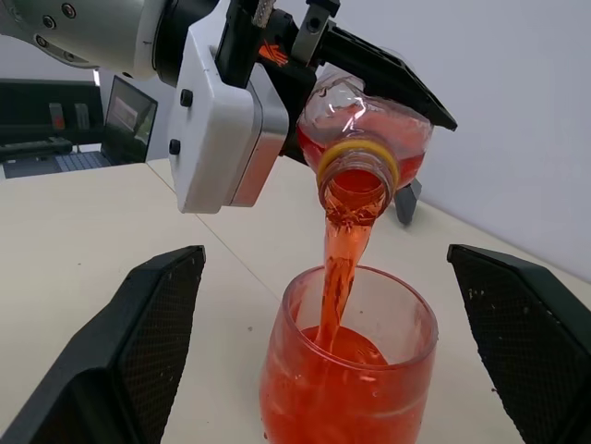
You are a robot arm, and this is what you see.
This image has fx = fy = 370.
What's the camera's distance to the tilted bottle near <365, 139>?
around 15.0 cm
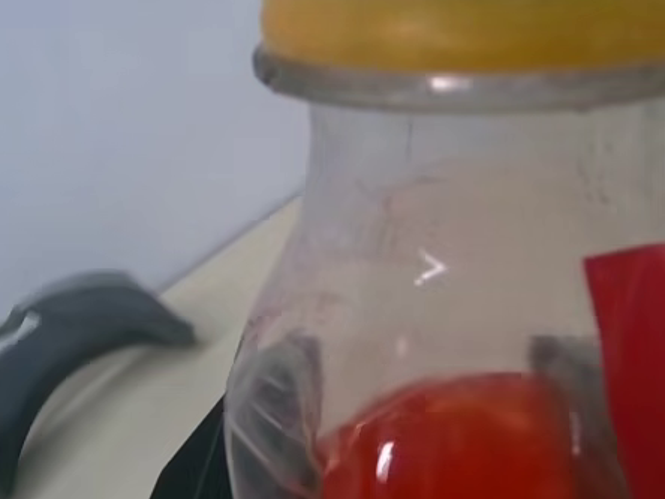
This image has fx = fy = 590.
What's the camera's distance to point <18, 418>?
around 40.0 cm
